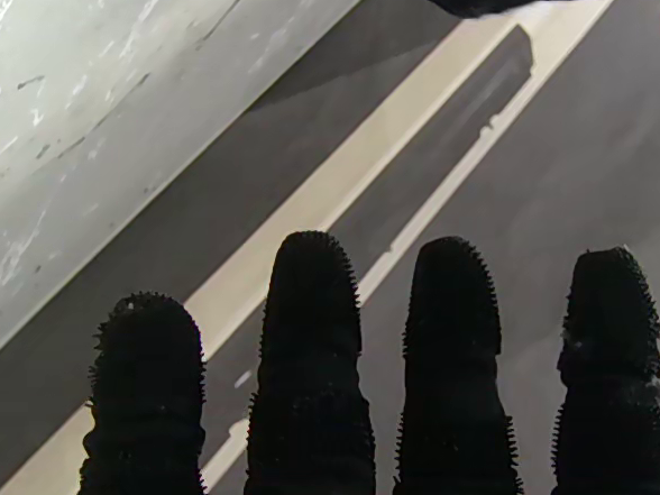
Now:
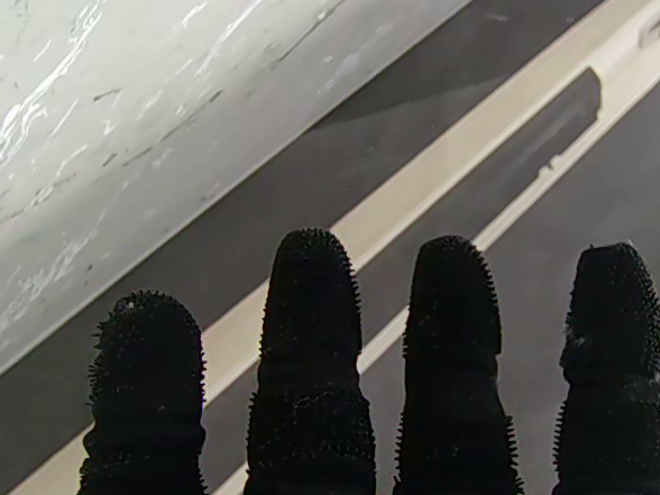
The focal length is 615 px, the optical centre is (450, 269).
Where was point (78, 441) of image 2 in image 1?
[58, 445]
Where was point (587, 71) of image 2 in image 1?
[516, 29]
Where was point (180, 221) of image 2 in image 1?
[125, 215]
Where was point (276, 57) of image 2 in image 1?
[201, 36]
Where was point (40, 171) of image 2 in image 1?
out of view
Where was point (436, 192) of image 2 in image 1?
[380, 162]
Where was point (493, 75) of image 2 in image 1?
[424, 41]
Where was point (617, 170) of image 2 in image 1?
[556, 122]
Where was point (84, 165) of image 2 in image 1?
[18, 158]
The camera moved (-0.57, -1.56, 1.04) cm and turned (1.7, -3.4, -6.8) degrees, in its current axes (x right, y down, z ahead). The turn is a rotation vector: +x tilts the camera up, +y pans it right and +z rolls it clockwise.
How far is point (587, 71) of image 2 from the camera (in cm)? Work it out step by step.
Same point in image 1: (516, 29)
Lens distortion: small
With the camera's turn undone = (516, 29) rotated by (-1.7, 3.4, 6.8) degrees = (579, 59)
Disparity in y = 59 − 71 = -12 px
Pixels from centre = 59 − 269 = -210 px
Depth = (focal length × move down − pixels from centre × move ahead) / disparity = (615 × (-1.56) − (-210) × 1.04) / (-12) = (-959.4 − (-218.4)) / (-12) = -741 / (-12) = 61.8 cm
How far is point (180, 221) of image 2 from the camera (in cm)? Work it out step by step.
Same point in image 1: (125, 215)
Lens distortion: small
With the camera's turn undone = (125, 215) rotated by (-1.7, 3.4, 6.8) degrees = (178, 200)
Disparity in y = 200 − 221 = -21 px
Pixels from centre = 200 − 269 = -69 px
Depth = (focal length × move down − pixels from centre × move ahead) / disparity = (615 × (-1.56) − (-69) × 1.04) / (-21) = (-959.4 − (-71.76)) / (-21) = -887.64 / (-21) = 42.3 cm
